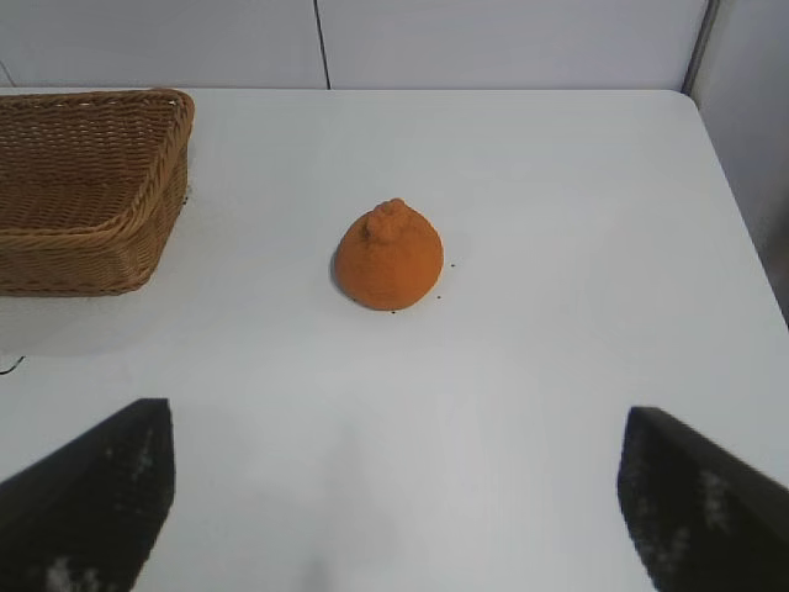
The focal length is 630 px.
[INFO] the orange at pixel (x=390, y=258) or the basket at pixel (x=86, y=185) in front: orange
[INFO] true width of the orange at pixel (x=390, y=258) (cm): 8.3
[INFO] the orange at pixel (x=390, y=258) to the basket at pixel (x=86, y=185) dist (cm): 31.5
